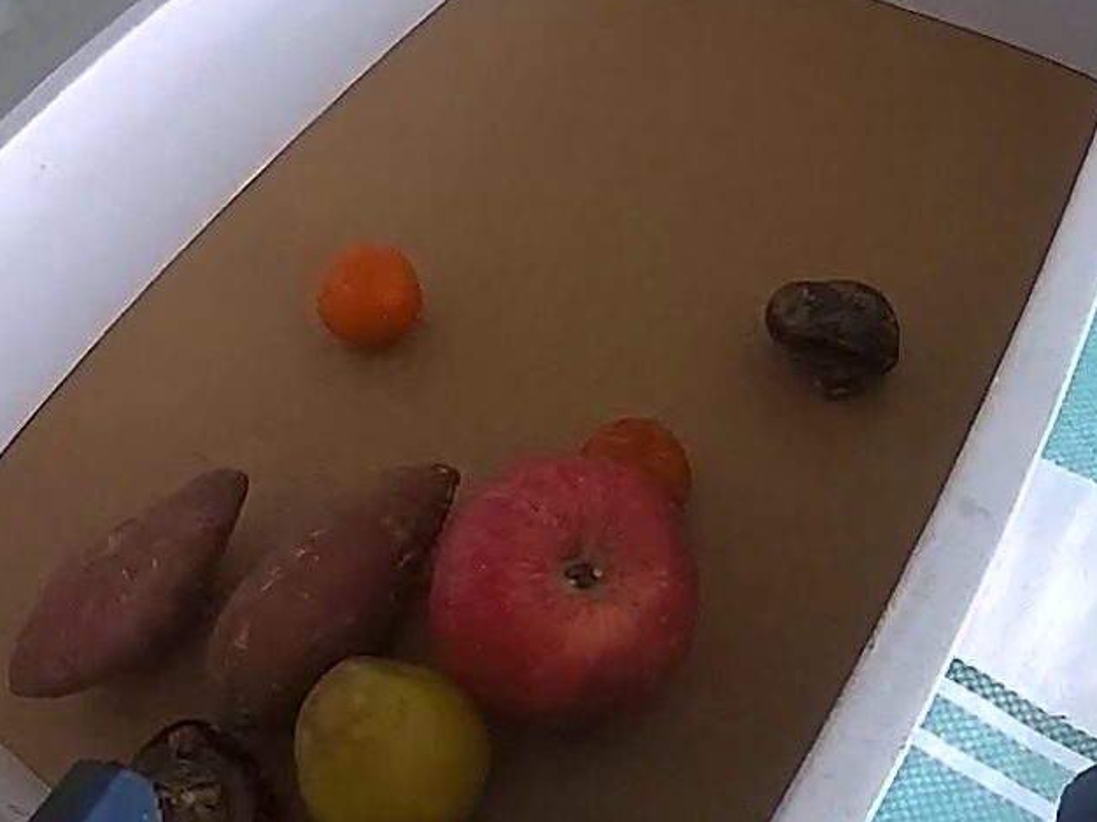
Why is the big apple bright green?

It isn't green; it's red.

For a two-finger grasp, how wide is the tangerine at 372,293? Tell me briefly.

In reality, the tangerine at 372,293 is 3.5 centimeters wide.

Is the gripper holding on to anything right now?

The blue tip at the bottom left is right by a dark, mushroom-like item, but it's not clear whether it's holding it.

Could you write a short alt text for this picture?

Assorted fruit and vegetables lie spread out on a brown surface with raised white sides.

